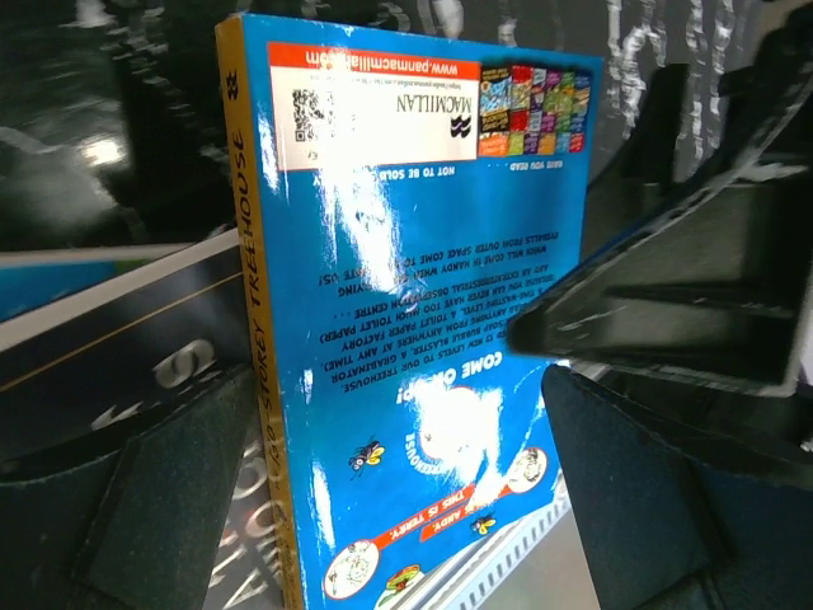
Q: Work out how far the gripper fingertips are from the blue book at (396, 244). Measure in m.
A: 0.039 meters
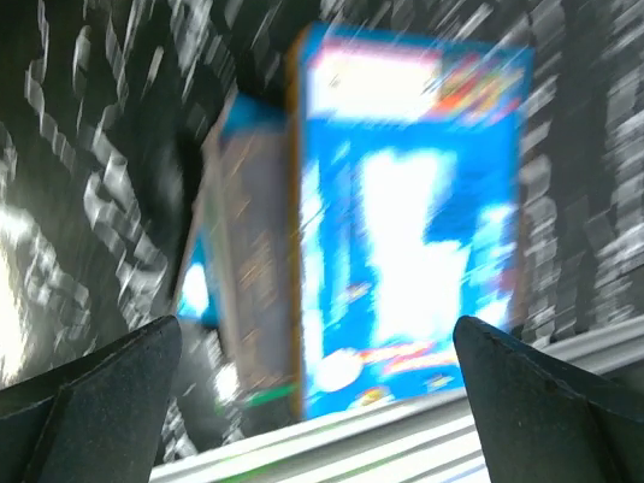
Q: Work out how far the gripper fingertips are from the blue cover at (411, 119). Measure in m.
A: 0.148 meters
